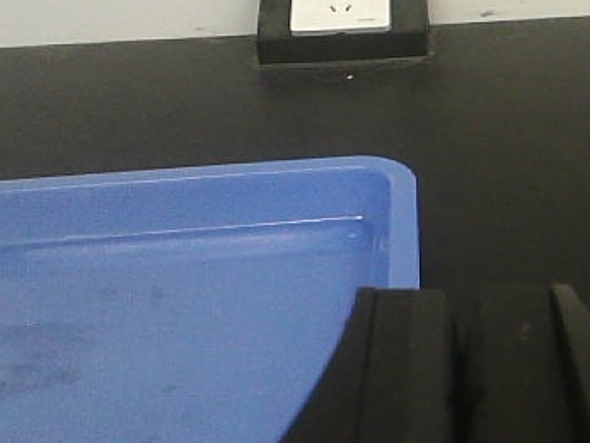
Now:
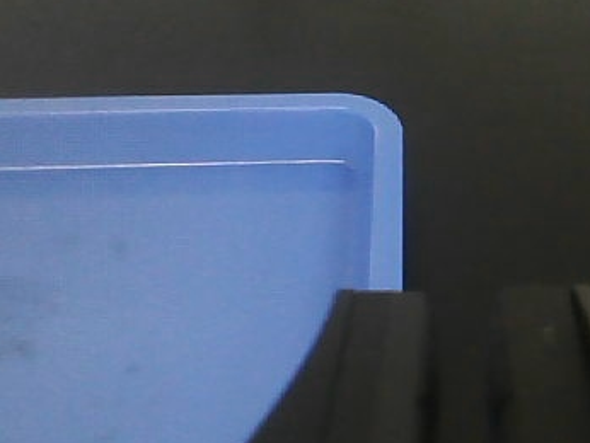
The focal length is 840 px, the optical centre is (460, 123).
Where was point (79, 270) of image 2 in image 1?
[119, 313]
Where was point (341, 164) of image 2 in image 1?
[360, 219]
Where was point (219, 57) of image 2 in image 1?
[247, 148]
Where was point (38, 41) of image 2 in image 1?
[84, 145]
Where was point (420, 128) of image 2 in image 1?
[432, 187]
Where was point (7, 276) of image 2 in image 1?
[53, 322]
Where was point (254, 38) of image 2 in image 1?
[280, 132]
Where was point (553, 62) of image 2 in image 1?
[555, 136]
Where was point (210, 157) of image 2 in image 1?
[240, 219]
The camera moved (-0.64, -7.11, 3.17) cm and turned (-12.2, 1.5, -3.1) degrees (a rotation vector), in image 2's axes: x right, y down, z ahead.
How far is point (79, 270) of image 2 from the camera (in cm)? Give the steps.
In image 1: (119, 313)
Lens distortion: small
Corrected for the turn = (119, 313) rotated by (12.2, -1.5, 3.1) degrees = (96, 113)
Disparity in y = 113 - 270 = -157 px
Pixels from centre = 113 - 123 = -10 px
Depth = (focal length * move down - pixels from centre * move ahead) / disparity = (840 * (-7.11) - (-10) * 3.17) / (-157) = (-5972.4 - (-31.7)) / (-157) = -5940.7 / (-157) = 37.8 cm
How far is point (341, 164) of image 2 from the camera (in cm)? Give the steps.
In image 1: (360, 219)
Lens distortion: small
Corrected for the turn = (360, 219) rotated by (12.2, -1.5, 3.1) degrees = (337, 33)
Disparity in y = 33 - 164 = -131 px
Pixels from centre = 33 - 123 = -90 px
Depth = (focal length * move down - pixels from centre * move ahead) / disparity = (840 * (-7.11) - (-90) * 3.17) / (-131) = (-5972.4 - (-285.3)) / (-131) = -5687.1 / (-131) = 43.4 cm
